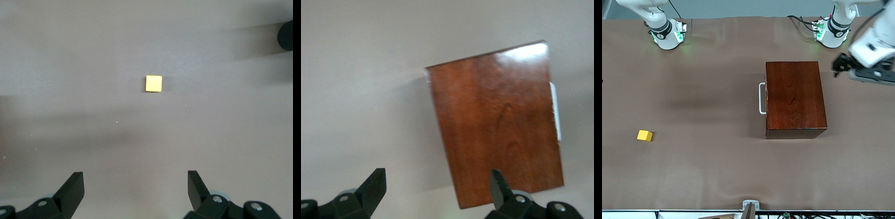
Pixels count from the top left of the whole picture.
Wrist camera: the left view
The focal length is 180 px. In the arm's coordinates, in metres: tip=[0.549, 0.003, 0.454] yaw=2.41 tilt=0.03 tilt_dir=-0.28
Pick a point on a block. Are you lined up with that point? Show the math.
Block: pixel (153, 84)
Going straight down, the gripper lands at: (146, 110)
Offset right in the picture ~ 0.025 m
Offset up in the picture ~ 0.090 m
Picture right, in the arm's axes = (cos(yaw), sin(yaw)) = (cos(2.41), sin(2.41)) = (-0.744, 0.668)
Picture up, in the arm's axes = (-sin(yaw), cos(yaw)) = (-0.668, -0.744)
Move = offset right * picture right + offset up * picture up = 0.025 * (-0.744, 0.668) + 0.090 * (-0.668, -0.744) = (-0.079, -0.050) m
Goal = tip + move = (0.549, 0.003) + (-0.079, -0.050) = (0.470, -0.047) m
Length of the move = sqrt((-0.079)**2 + (-0.050)**2) = 0.093 m
Lined up (within 0.02 m)? 0.093 >= 0.02, so no
